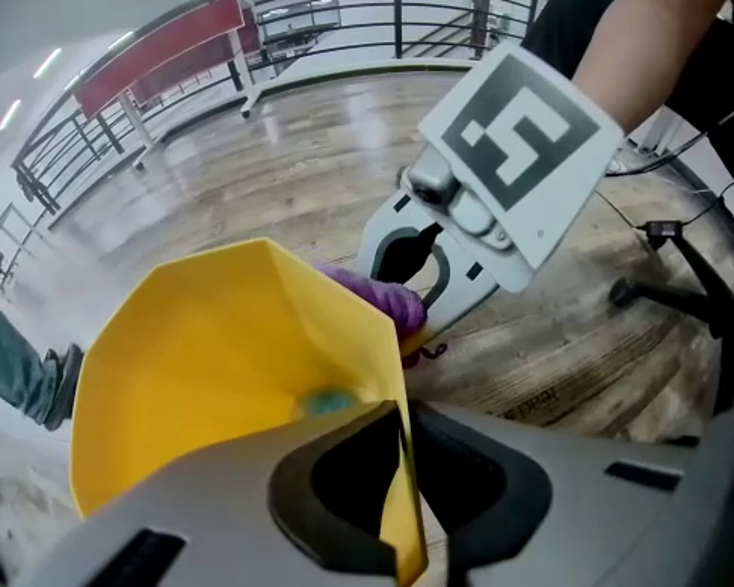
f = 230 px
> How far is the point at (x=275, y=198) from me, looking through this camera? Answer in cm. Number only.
63.7
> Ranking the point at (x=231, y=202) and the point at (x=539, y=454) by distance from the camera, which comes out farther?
point at (x=231, y=202)
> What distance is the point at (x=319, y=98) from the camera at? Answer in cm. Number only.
117.2
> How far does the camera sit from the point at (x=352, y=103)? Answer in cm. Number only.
104.2
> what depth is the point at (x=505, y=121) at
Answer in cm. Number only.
6.9
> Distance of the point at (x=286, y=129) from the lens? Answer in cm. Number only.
94.2
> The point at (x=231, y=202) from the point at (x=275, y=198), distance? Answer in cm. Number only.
16.7
